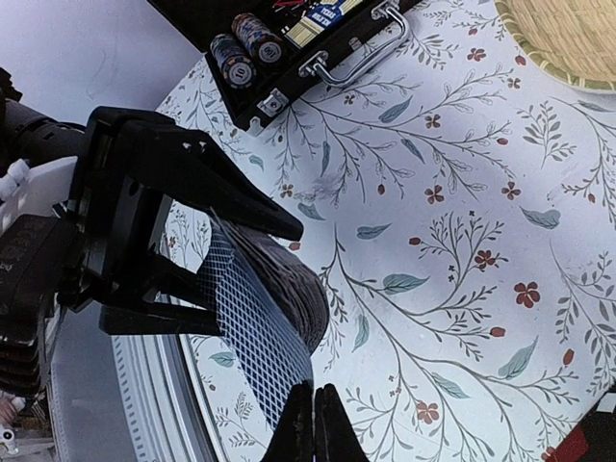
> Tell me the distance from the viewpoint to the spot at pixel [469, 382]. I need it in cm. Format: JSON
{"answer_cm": 16.8}
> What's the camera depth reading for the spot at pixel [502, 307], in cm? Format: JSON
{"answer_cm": 17.2}
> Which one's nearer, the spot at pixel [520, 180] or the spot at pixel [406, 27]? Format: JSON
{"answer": "spot at pixel [520, 180]"}
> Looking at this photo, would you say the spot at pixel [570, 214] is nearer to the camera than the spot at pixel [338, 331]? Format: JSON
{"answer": true}
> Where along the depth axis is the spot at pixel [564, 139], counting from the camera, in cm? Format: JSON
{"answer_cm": 17.3}
